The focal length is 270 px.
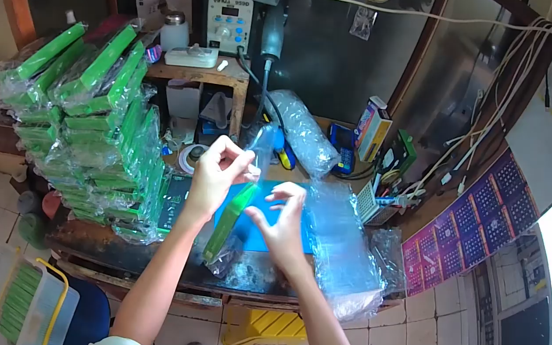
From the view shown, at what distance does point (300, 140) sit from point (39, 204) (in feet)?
4.432

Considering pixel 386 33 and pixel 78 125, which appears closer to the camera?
pixel 78 125

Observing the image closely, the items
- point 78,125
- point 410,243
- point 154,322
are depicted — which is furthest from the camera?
point 410,243

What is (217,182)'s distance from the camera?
33.5cm

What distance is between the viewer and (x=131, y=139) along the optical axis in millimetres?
429

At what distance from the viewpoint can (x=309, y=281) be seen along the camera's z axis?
36.8 centimetres

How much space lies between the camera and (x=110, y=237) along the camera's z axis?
1.686 feet

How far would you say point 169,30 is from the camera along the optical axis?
443 mm

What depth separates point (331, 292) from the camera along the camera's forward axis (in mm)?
563

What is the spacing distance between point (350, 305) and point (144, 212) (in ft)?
1.687

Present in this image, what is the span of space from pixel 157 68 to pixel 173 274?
1.190 ft

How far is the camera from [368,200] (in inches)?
25.93

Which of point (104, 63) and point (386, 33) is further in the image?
point (386, 33)

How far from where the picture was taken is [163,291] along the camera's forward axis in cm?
30.0

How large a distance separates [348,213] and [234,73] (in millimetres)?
465

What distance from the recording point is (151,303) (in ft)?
0.935

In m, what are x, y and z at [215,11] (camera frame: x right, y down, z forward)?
(-0.096, -0.295, 0.422)

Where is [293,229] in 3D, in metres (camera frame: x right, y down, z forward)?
(0.028, 0.083, 0.390)

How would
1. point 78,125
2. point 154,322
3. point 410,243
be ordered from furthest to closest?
point 410,243 > point 78,125 > point 154,322

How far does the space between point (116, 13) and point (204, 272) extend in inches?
28.10

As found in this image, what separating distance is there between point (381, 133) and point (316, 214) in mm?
310

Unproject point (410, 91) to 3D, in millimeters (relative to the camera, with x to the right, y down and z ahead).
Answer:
(422, -238, 726)
